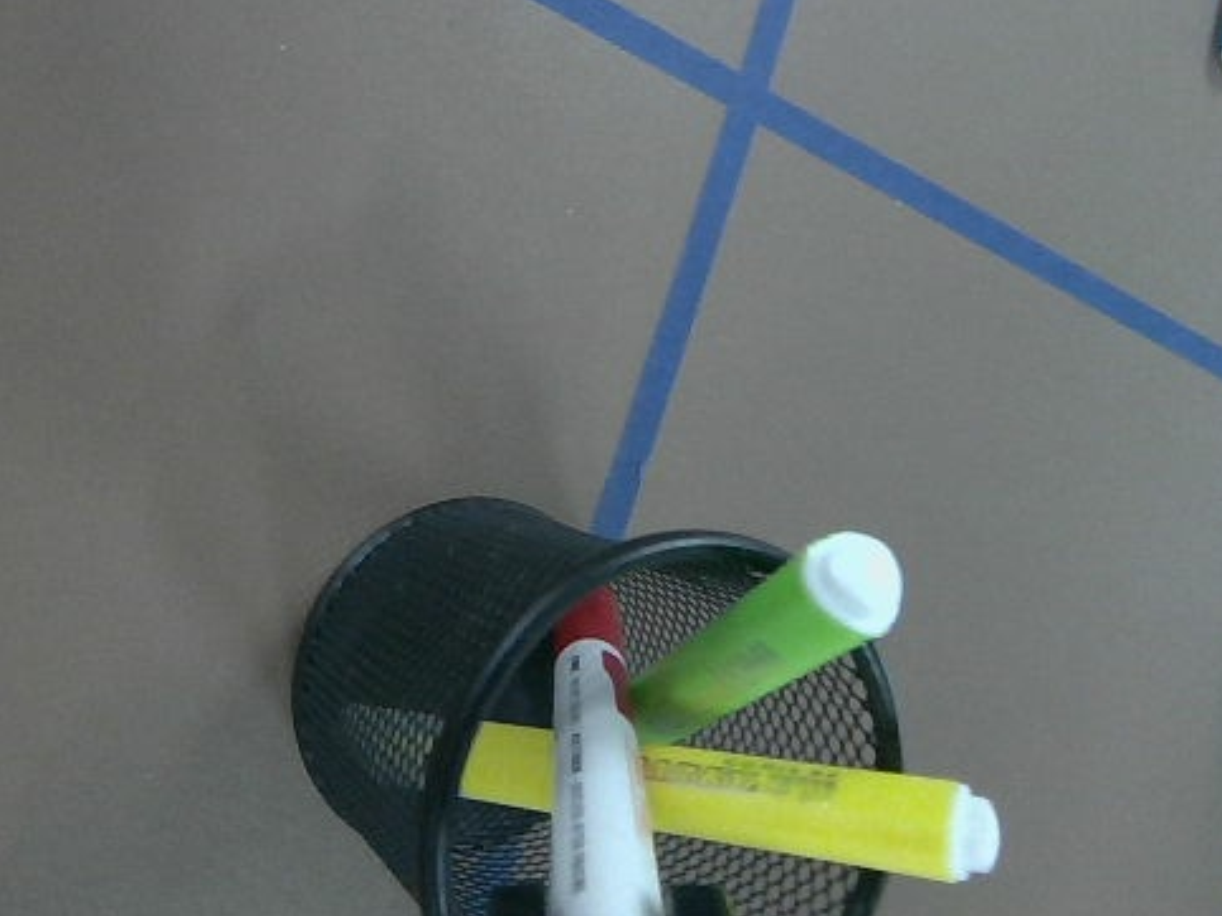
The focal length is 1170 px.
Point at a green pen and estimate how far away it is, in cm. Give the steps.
Pixel: (762, 633)
Endpoints: (742, 598), (787, 683)
Size in pixels = √((787 − 742)² + (683 − 598)²) = 96 px
Real size ≈ 1.4 cm
Distance from the camera = focal length × real size / size in pixels = 1170 × 1.4 / 96 = 17.1 cm
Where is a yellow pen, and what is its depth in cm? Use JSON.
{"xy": [727, 785], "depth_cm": 18.9}
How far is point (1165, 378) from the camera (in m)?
0.373
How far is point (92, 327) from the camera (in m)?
0.241
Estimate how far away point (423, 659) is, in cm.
21.3
